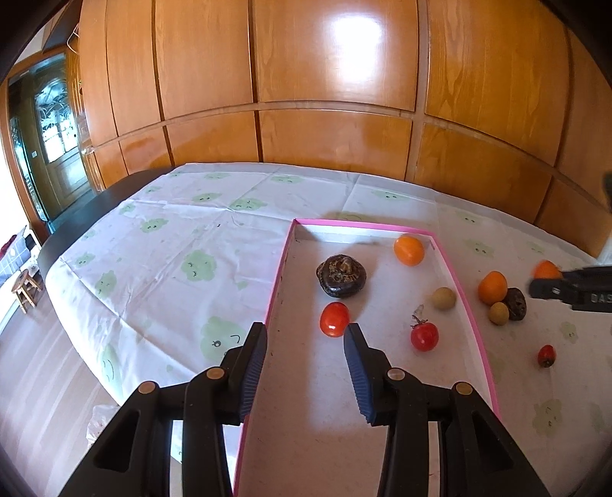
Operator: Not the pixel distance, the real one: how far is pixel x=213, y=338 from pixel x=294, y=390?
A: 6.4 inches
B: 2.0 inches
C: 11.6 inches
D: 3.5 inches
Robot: D
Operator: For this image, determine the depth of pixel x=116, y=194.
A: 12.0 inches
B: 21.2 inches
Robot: B
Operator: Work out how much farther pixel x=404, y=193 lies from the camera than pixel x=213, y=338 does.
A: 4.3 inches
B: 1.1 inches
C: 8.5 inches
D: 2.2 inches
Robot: C
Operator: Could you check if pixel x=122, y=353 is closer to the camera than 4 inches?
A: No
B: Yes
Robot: A
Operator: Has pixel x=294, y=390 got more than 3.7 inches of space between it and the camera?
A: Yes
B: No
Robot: A
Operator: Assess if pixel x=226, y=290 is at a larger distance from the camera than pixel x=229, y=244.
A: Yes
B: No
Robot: B
